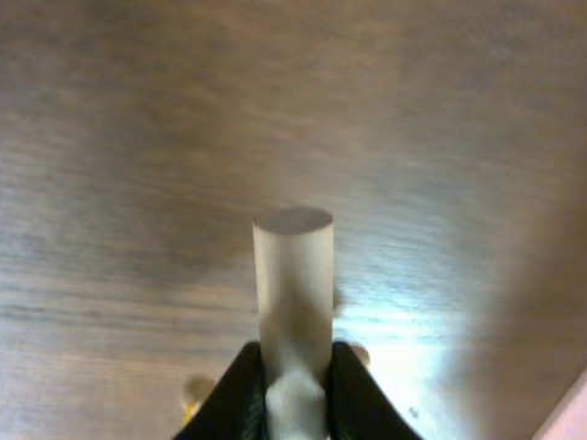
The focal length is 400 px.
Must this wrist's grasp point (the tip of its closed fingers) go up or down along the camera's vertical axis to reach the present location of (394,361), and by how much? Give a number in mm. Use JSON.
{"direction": "down", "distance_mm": 29}

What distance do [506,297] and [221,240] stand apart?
0.123m

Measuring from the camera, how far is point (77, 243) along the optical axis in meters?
0.130

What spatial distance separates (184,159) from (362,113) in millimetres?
58

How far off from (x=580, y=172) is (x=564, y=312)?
0.228ft

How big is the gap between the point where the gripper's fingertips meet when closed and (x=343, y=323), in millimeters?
69

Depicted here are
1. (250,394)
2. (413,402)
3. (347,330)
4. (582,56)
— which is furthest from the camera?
(413,402)

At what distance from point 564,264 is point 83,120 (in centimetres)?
18.9

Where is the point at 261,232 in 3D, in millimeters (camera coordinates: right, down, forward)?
(-6, 2, 77)

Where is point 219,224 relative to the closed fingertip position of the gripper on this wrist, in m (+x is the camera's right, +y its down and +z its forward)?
(-0.026, -0.032, 0.040)

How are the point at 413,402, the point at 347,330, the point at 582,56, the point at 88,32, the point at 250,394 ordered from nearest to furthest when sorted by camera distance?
the point at 250,394 → the point at 88,32 → the point at 582,56 → the point at 347,330 → the point at 413,402

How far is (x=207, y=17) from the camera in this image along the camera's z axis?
108mm

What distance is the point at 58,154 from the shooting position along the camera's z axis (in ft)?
0.386

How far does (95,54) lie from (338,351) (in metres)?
0.099

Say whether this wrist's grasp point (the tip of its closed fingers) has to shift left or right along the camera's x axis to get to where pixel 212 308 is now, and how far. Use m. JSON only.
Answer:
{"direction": "left", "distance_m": 0.031}

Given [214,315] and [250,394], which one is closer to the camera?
[250,394]

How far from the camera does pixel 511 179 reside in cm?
14.3

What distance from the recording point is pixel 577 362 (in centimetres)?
19.4

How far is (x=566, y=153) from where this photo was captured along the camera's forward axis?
5.58 inches

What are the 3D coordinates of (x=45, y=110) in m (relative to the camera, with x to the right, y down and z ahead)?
(-0.070, -0.031, 0.112)

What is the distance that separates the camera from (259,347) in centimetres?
8.9

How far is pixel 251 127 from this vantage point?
0.122 meters

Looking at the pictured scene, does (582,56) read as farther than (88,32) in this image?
Yes

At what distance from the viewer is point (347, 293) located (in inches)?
6.10

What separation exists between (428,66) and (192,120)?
0.074 meters

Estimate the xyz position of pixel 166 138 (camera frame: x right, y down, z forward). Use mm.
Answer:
(-38, -24, 120)
